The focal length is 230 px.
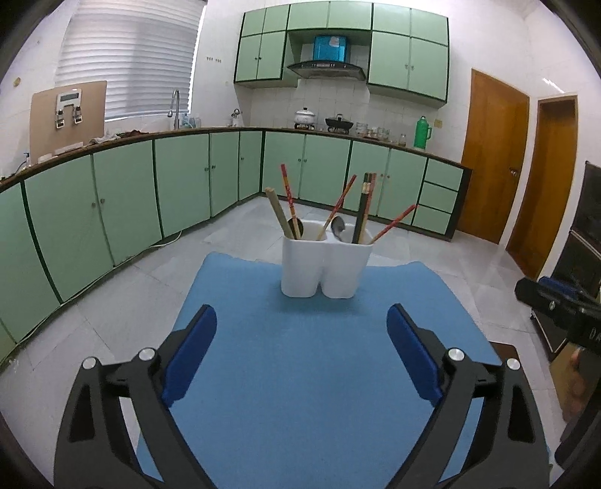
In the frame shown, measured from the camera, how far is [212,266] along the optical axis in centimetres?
46.8

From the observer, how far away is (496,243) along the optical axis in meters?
2.215

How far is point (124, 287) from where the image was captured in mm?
1005

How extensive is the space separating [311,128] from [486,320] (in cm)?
239.3

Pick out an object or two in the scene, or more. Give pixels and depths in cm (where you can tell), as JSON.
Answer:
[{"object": "red patterned chopstick", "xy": [289, 195]}, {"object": "blue mat", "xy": [301, 376], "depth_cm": 27.1}, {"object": "dark spoon", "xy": [300, 226], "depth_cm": 40.0}, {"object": "metal spoon", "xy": [338, 228], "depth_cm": 39.7}, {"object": "white two-compartment holder", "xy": [326, 268], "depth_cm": 38.7}]

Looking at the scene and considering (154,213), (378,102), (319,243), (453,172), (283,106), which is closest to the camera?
(319,243)

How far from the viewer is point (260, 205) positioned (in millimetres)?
2317

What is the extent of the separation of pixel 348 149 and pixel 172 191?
1.569m

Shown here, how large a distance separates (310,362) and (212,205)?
69.10 inches

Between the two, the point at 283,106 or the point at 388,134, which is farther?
the point at 283,106

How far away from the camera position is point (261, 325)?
1.131 ft

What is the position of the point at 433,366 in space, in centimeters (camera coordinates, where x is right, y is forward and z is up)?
(4.9, 6.8, -4.5)

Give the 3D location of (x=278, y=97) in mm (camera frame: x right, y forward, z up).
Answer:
(-289, 2496, 1889)

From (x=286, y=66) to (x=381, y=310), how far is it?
2.631 metres

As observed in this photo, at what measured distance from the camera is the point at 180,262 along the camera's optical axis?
129.7 centimetres

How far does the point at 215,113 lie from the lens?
2.114 metres

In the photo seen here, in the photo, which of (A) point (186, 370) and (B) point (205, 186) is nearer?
(A) point (186, 370)

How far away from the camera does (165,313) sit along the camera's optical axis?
92.8 centimetres
